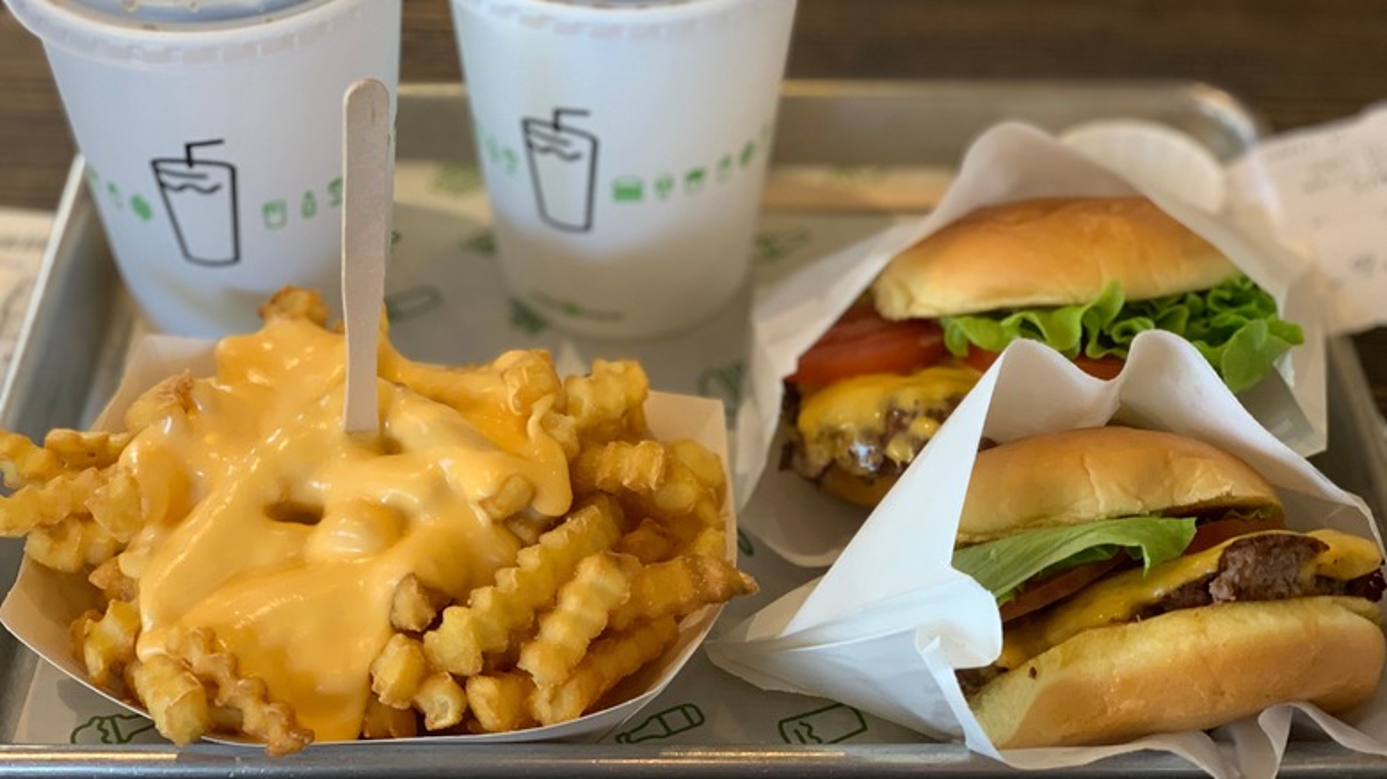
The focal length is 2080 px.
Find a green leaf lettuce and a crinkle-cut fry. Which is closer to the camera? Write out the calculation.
Green leaf lettuce: pixel (1119, 321), depth ≈ 56.1 cm
Crinkle-cut fry: pixel (520, 589), depth ≈ 47.4 cm
Depths: 47.4 < 56.1
Closer: crinkle-cut fry
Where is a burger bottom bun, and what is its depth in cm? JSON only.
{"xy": [1186, 671], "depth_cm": 47.8}
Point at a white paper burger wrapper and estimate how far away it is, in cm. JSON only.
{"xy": [868, 256], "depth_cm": 60.7}
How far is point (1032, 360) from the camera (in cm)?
50.9
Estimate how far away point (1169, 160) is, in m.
0.693
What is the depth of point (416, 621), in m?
0.469
